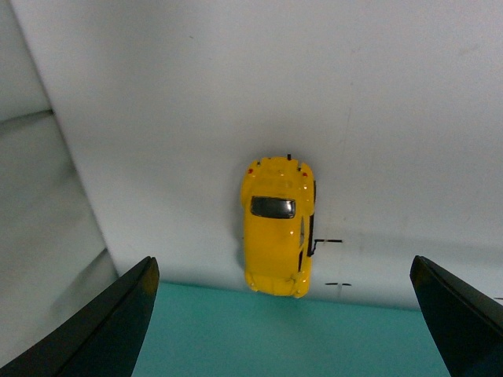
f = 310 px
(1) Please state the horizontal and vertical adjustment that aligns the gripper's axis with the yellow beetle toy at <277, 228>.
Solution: Go 0.006 meters to the right and 0.040 meters down.
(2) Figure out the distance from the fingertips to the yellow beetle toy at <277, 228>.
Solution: That's about 0.082 meters.
